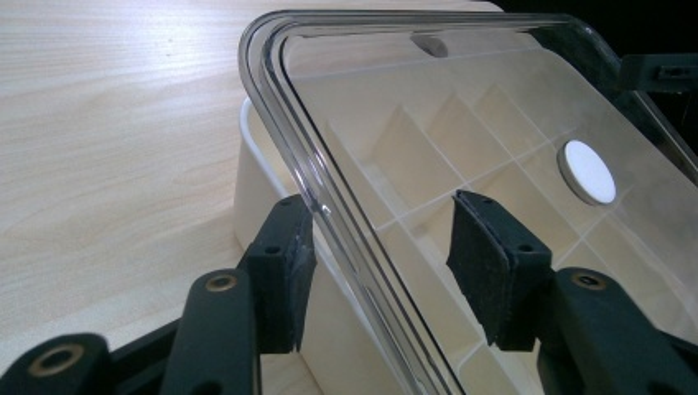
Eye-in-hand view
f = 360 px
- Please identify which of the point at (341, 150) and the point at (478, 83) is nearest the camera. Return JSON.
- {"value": "point at (341, 150)"}
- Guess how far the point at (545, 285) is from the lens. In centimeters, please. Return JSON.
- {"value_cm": 7.2}
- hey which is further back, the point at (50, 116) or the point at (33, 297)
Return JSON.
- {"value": "point at (50, 116)"}
